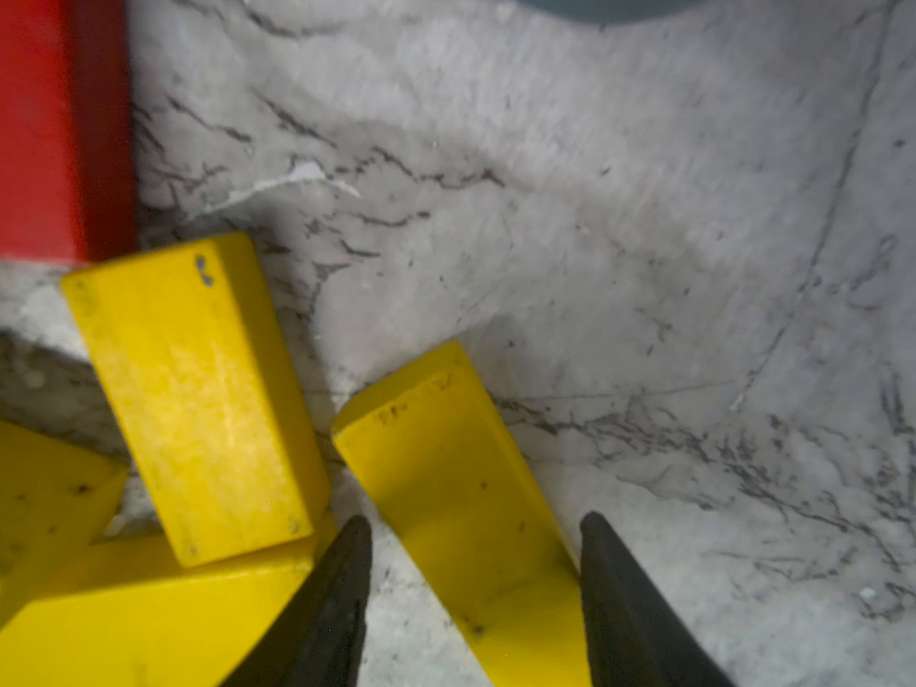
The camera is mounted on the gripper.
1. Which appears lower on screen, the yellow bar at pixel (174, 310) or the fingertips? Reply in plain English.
In the photo, the fingertips appear lower than the yellow bar at pixel (174, 310).
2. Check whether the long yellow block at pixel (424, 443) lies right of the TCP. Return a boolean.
false
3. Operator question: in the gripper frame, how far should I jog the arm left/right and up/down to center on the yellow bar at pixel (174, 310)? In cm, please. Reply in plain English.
Aligning the claw with the yellow bar at pixel (174, 310) in the end effector's frame takes 5.6 cm left and 5.2 cm up.
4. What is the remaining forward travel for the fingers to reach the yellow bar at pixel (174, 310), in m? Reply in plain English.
The approach-axis offset between the TCP and the yellow bar at pixel (174, 310) is 0.006 m.
